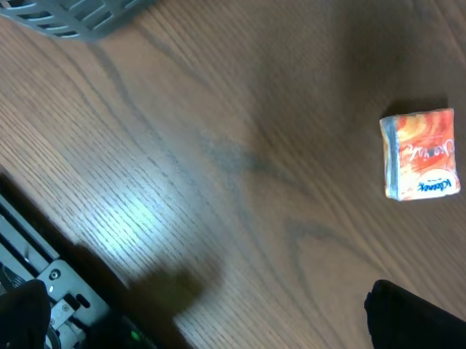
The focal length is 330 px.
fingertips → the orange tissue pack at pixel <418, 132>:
261 millimeters
